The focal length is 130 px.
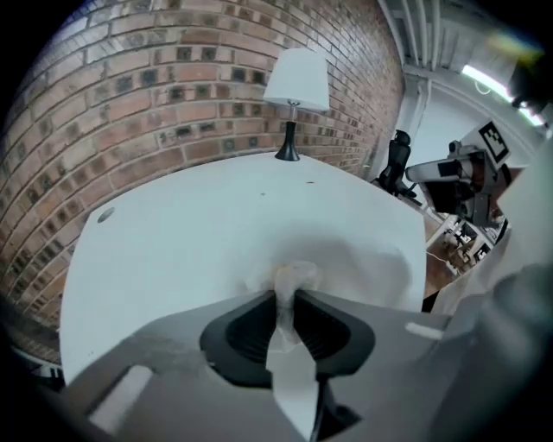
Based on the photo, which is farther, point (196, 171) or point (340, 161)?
point (340, 161)

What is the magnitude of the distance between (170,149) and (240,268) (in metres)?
0.414

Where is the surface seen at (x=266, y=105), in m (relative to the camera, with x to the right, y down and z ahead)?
(-0.050, -0.450, 0.388)

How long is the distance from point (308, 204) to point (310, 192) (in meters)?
0.051

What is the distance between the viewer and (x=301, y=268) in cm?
11.6

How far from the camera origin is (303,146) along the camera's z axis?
2.097 ft

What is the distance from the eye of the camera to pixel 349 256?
166 mm

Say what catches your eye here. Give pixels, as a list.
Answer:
- brick wall (155, 95)
- white-shaded lamp (295, 85)

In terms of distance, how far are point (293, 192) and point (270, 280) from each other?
20.6 cm

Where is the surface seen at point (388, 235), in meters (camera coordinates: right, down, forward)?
(0.204, 0.018, 0.204)

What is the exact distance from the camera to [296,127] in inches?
21.16

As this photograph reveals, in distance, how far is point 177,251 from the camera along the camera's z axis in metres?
0.145

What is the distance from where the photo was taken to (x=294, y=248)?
17.0 cm

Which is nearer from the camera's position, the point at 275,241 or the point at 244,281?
the point at 244,281

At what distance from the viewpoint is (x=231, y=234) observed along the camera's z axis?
0.581ft

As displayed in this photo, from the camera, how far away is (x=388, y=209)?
0.897 feet

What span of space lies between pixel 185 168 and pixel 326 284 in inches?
19.12
